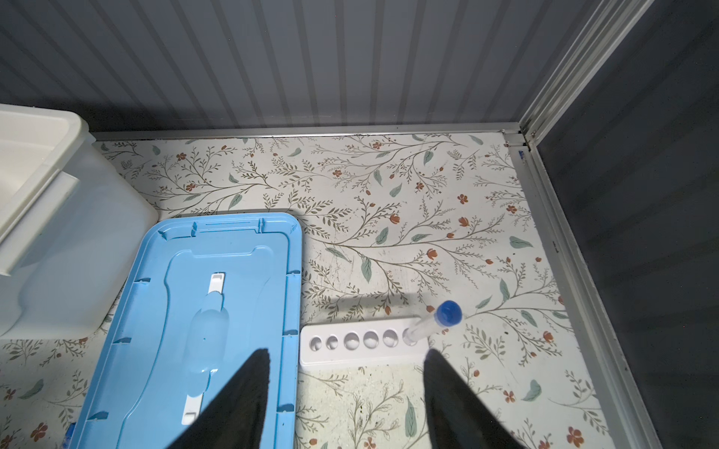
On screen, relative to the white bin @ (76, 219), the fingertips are lower.
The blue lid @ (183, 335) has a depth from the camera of 33.0 centimeters.
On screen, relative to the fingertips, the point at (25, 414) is lower.
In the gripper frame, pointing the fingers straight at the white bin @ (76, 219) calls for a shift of 30.5 centimeters to the left and 4.2 centimeters down.
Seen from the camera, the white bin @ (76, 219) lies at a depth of 28.7 centimeters.
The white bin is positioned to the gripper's left.
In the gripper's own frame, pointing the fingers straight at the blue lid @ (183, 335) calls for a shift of 21.0 centimeters to the left and 18.9 centimeters down.
